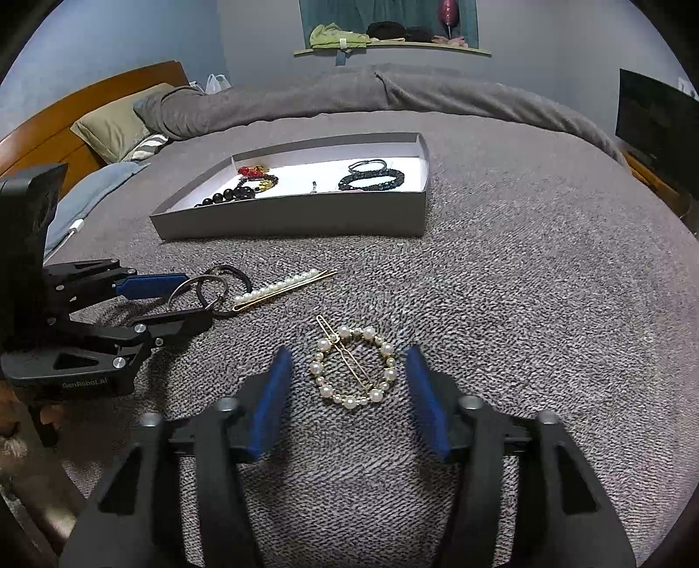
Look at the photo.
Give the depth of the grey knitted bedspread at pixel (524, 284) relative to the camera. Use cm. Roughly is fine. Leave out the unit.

14

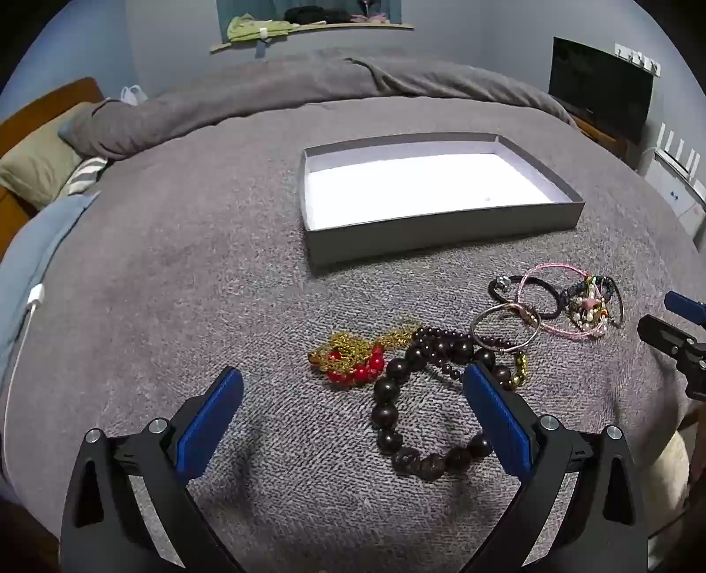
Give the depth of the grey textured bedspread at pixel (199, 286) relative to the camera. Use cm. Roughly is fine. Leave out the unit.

22

